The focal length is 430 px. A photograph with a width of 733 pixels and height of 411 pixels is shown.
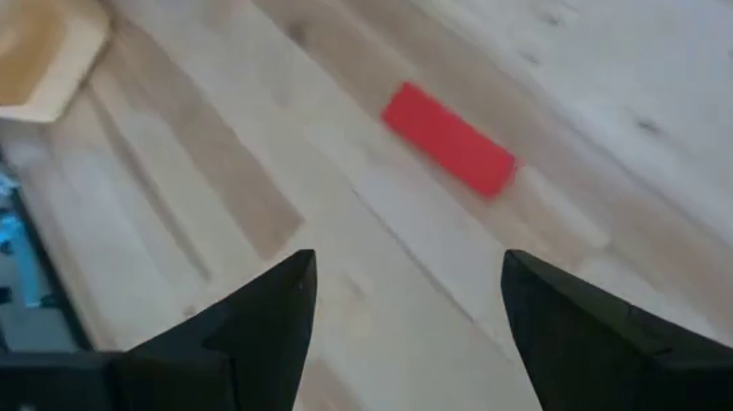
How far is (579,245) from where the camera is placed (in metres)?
0.237

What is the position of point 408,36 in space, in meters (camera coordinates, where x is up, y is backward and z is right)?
(0.119, -0.297, 0.029)

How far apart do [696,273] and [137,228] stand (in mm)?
413

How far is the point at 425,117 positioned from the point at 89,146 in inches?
14.02

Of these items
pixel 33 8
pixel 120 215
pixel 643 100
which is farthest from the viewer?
pixel 33 8

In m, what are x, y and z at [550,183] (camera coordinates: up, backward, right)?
(0.013, -0.248, 0.107)

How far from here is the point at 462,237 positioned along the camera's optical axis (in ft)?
0.871

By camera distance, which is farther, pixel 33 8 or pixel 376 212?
pixel 33 8

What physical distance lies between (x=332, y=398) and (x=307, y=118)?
200mm

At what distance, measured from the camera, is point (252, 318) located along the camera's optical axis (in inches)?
2.72

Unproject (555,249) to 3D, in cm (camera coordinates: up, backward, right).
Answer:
(-2.5, -24.2, 10.8)

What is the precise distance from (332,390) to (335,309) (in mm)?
53

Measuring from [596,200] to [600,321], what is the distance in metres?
0.194

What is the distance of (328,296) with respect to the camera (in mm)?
300

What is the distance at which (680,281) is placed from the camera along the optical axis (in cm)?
21.6

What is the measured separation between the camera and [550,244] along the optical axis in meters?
0.244

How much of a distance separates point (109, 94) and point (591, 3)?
0.433m

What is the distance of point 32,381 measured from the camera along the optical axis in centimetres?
3.4

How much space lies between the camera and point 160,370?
4.2 cm

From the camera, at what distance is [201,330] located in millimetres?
65

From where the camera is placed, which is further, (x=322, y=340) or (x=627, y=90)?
(x=322, y=340)

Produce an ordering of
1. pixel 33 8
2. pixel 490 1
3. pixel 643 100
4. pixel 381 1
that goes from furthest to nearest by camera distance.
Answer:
pixel 33 8 → pixel 381 1 → pixel 490 1 → pixel 643 100

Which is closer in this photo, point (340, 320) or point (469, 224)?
point (469, 224)
